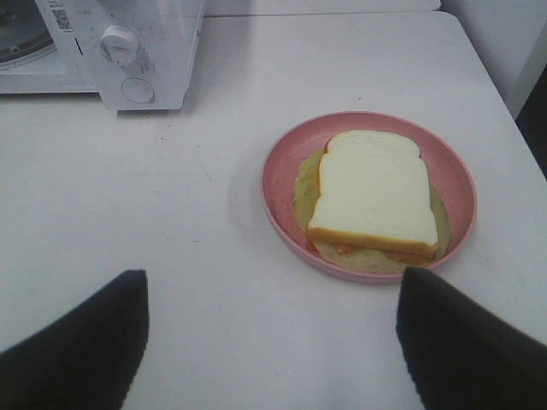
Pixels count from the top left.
To get to the spot where the round white push button seen at (138, 90) is, the pink plate seen at (450, 179) should go, by the camera's axes, 34 cm to the left, 11 cm up and 7 cm forward.
In camera directions, the microwave seen at (124, 50) must be moved to the pink plate seen at (450, 179) by 33 cm to the right, 13 cm down and 1 cm back.
